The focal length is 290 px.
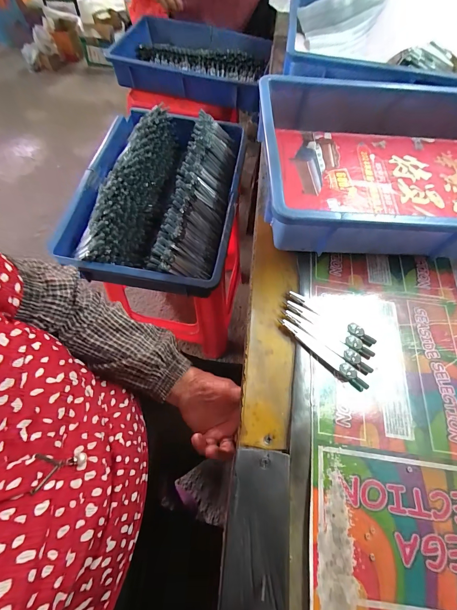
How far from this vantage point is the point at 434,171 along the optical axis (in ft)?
1.543

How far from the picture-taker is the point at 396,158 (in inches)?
18.75

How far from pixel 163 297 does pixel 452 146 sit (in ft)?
2.831

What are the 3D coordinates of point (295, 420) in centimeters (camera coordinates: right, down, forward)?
(6.5, 11.1, 28.2)

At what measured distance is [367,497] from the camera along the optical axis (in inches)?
10.27

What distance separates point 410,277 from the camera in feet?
1.240

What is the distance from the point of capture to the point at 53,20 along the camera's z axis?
1.770m

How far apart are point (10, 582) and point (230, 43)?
112.4 cm

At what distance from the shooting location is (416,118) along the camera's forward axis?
48.3 centimetres

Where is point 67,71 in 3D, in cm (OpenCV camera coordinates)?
(-96.8, -140.3, 175.5)

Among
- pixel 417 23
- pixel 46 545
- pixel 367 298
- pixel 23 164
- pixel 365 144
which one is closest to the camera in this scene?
pixel 46 545

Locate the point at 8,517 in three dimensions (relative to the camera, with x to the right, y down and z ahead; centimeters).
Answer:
(-15.3, 14.8, 20.3)

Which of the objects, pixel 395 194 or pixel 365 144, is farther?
pixel 365 144

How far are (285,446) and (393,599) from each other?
13.3 centimetres

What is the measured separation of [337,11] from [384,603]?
94.0cm

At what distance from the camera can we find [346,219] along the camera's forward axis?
307 millimetres

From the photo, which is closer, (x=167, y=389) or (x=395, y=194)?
(x=167, y=389)

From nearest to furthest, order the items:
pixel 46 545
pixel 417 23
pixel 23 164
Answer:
pixel 46 545 < pixel 417 23 < pixel 23 164

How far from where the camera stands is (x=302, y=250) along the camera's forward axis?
372mm

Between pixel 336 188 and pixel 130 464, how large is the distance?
463 mm

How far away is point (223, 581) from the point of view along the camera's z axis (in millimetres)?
227

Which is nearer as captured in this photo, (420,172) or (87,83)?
(420,172)

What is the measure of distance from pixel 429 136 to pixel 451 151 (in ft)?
0.144
